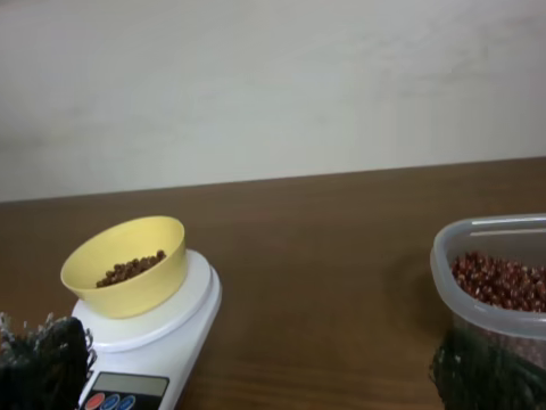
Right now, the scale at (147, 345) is 0.26 m from the gripper tips.
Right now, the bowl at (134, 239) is 0.34 m from the gripper tips.
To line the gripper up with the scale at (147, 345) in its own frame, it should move 0.11 m left and 0.17 m down.
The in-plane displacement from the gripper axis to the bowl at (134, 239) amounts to 0.15 m left and 0.13 m down.
